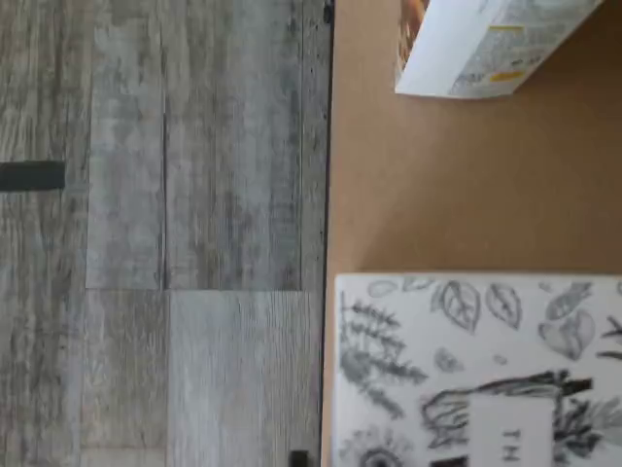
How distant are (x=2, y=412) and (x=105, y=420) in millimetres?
66

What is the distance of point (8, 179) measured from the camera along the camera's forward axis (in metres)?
0.374

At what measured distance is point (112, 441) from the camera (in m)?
0.363

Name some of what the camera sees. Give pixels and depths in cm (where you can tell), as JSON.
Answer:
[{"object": "brown board", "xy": [436, 185], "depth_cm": 29.2}, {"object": "white box", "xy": [476, 370]}, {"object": "grey wood floor", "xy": [164, 233], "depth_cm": 36.9}]

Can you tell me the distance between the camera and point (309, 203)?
36.9cm

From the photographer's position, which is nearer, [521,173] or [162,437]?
[521,173]

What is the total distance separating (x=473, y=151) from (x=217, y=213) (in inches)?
6.43

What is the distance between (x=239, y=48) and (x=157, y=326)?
18.3cm

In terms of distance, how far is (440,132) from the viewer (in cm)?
29.3

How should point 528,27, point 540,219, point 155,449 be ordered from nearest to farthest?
point 528,27
point 540,219
point 155,449

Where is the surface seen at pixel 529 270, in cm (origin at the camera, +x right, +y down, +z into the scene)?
(10.3, 1.3, 28.9)

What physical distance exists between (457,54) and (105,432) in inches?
11.68

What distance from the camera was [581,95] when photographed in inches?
11.46

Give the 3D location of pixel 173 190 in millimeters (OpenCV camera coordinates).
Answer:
(-92, -34, 371)

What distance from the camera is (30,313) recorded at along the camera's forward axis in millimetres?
369

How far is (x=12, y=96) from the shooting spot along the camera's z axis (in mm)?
377

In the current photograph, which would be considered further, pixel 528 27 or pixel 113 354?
pixel 113 354

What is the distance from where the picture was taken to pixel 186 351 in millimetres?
365
